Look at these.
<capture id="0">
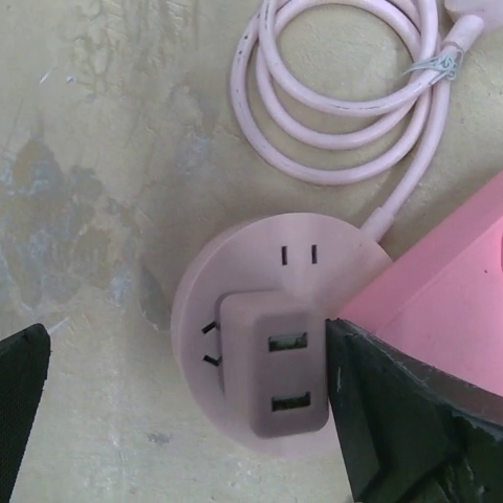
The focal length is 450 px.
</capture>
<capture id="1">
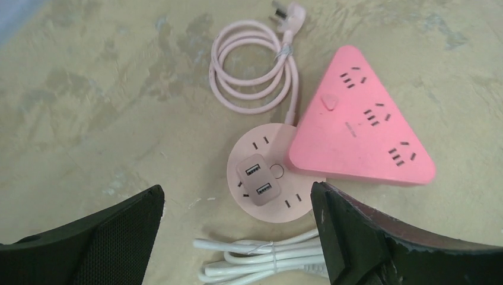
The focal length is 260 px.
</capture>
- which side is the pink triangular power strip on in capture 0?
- right
